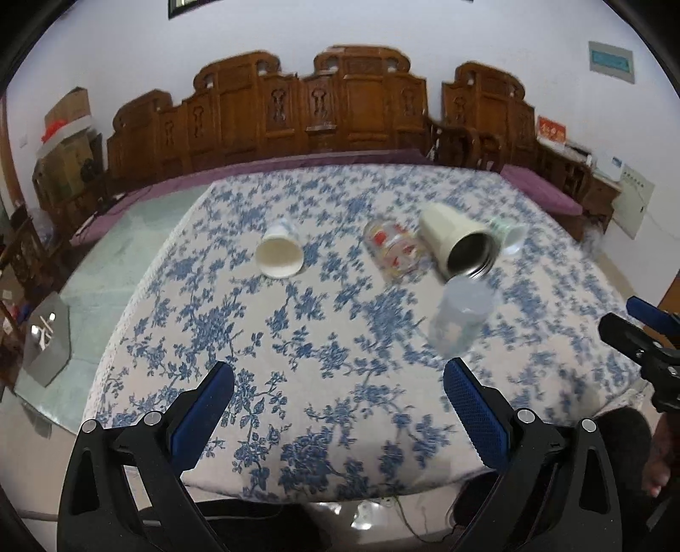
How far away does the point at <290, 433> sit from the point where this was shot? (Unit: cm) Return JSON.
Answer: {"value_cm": 22.2}
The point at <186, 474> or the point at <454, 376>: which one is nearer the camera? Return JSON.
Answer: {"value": "point at <454, 376>"}
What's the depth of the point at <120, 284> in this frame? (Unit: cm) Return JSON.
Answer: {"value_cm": 39.8}
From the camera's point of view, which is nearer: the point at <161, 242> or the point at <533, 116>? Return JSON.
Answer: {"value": "point at <161, 242>"}
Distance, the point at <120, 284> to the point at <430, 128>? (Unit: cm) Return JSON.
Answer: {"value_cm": 146.3}
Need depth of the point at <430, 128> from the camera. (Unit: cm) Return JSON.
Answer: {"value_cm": 113.9}
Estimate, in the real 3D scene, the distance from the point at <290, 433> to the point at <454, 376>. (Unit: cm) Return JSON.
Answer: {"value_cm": 18.5}
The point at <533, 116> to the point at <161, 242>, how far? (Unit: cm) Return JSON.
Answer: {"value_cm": 206.3}
